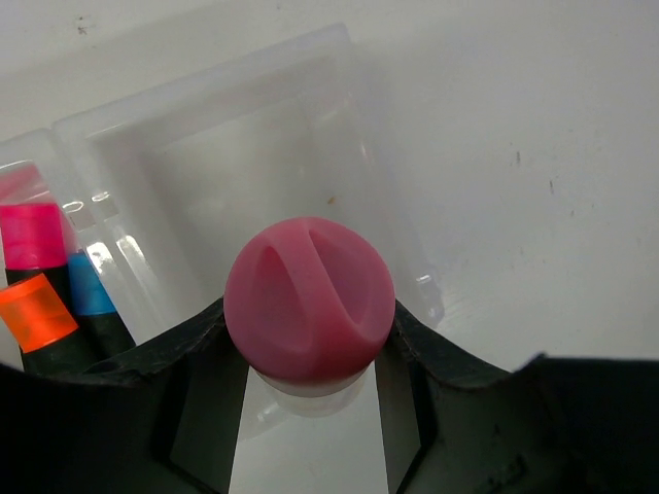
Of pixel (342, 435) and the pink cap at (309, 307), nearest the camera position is the pink cap at (309, 307).
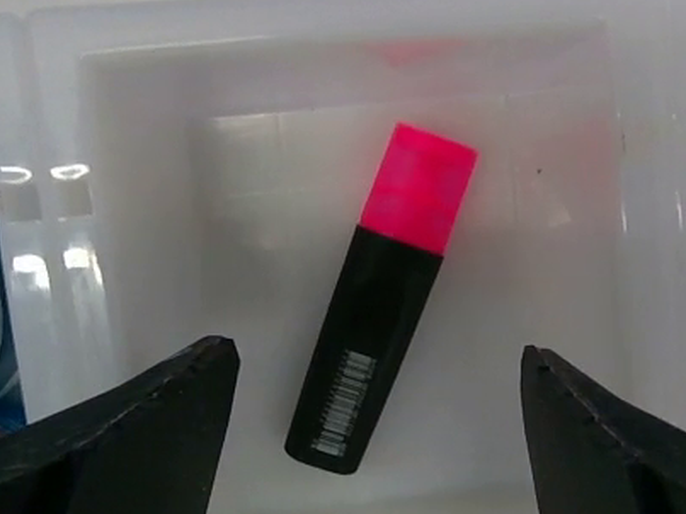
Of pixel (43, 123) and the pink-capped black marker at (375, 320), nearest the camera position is pixel (43, 123).
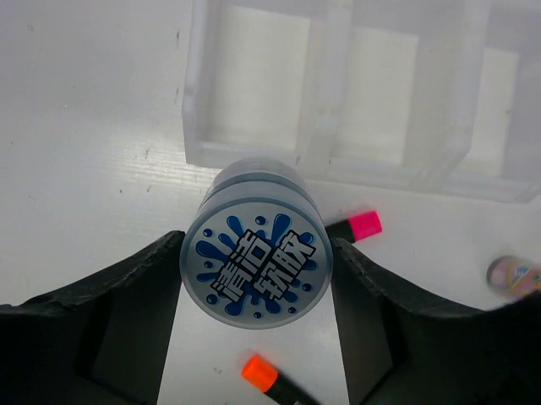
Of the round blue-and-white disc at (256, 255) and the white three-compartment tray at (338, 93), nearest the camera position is the round blue-and-white disc.
